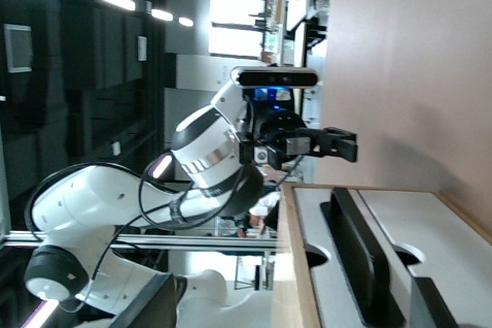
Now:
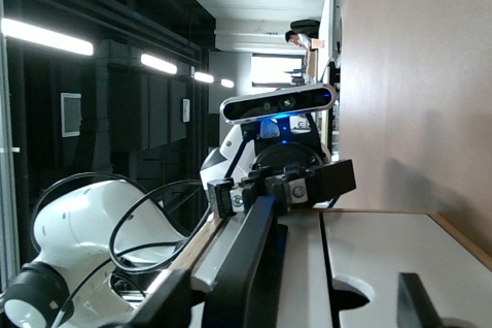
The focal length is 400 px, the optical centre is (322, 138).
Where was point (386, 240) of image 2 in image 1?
[413, 215]
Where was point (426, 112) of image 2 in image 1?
[430, 113]
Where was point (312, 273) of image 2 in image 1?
[379, 240]
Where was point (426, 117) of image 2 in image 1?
[430, 116]
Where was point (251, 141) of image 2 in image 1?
moved
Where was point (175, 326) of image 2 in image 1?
on the gripper
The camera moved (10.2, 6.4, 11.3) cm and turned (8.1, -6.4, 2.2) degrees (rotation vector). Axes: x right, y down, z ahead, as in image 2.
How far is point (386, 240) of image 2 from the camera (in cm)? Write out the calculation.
Match in image 1: (413, 215)
Lens distortion: small
Corrected for the turn = (413, 215) rotated by (-8.1, 6.4, -2.2) degrees = (470, 275)
Disparity in x = 470 - 386 = 84 px
Pixels from centre = 470 - 322 = 148 px
Depth = (focal length * move right - pixels from centre * move ahead) / disparity = (400 * 10.2 - 148 * 11.3) / 84 = (4080 - 1672.4) / 84 = 2407.6 / 84 = 28.7 cm
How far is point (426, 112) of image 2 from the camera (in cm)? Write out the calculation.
Match in image 1: (430, 113)
Lens distortion: small
Corrected for the turn = (430, 113) rotated by (-8.1, 6.4, -2.2) degrees = (480, 165)
Disparity in x = 480 - 426 = 54 px
Pixels from centre = 480 - 322 = 158 px
Depth = (focal length * move right - pixels from centre * move ahead) / disparity = (400 * 10.2 - 158 * 11.3) / 54 = (4080 - 1785.4) / 54 = 2294.6 / 54 = 42.5 cm
